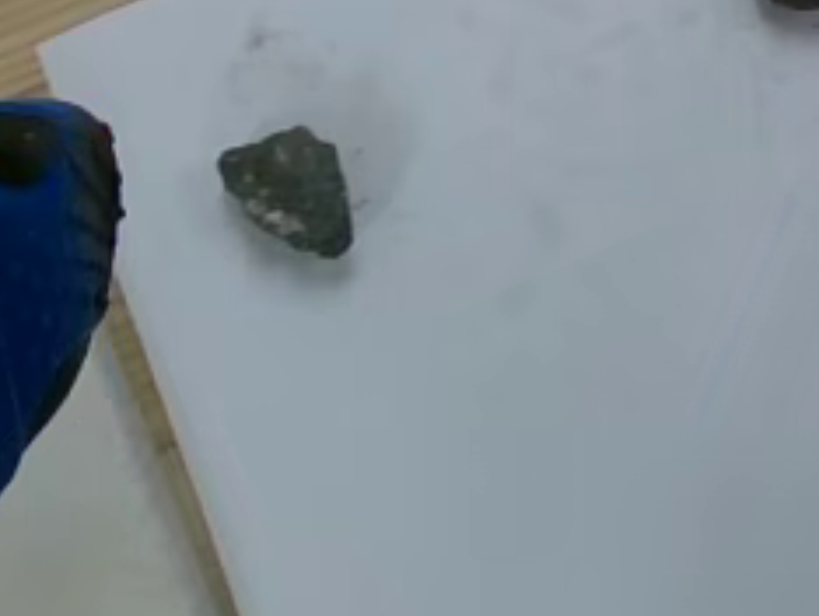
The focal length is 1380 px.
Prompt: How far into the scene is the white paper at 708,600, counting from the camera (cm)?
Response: 24.5

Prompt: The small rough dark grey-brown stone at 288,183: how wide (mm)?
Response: 19

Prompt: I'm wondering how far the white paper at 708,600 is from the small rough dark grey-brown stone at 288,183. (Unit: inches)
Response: 4.2

